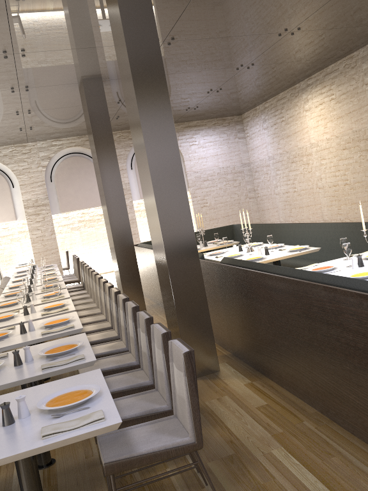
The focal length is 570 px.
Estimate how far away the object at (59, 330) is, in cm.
493.2
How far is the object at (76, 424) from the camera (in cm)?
258.6
